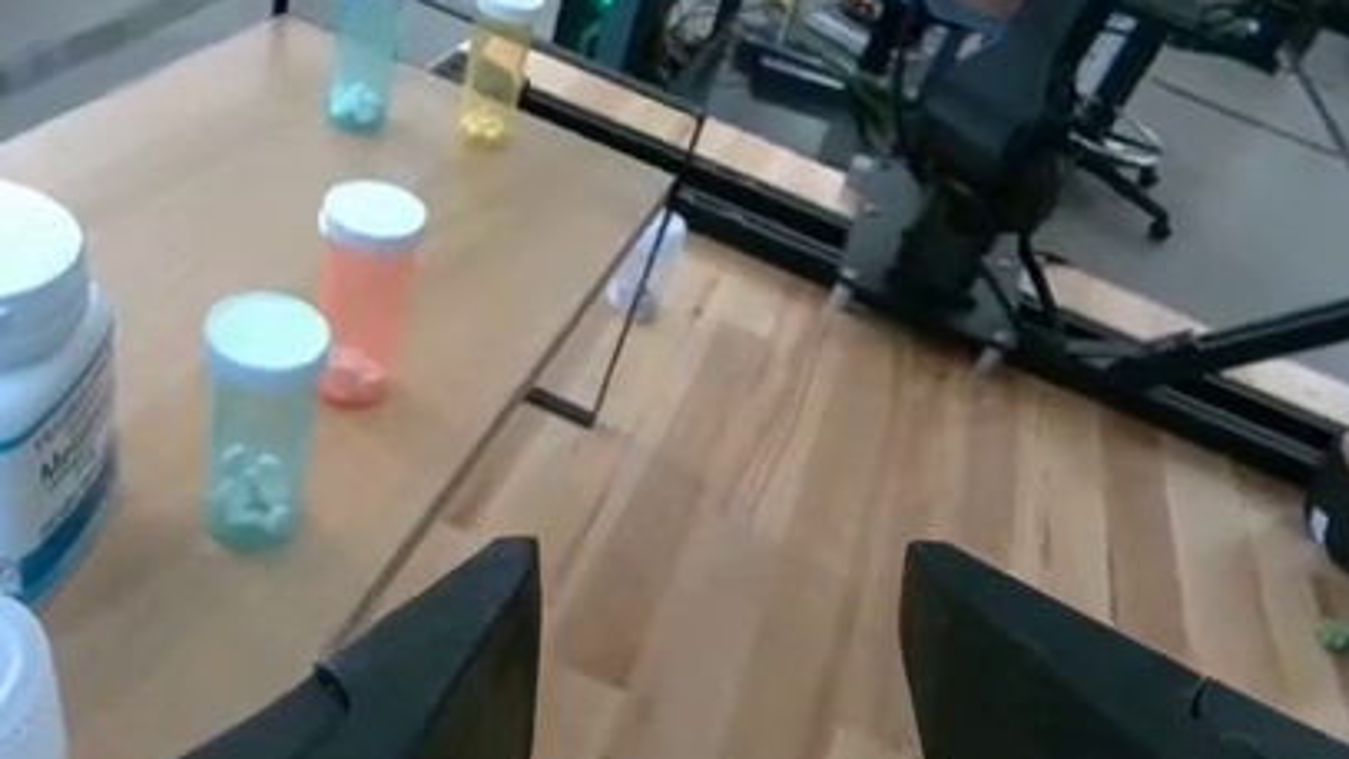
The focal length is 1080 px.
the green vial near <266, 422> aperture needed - 23 mm
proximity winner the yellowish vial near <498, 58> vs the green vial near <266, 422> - The green vial
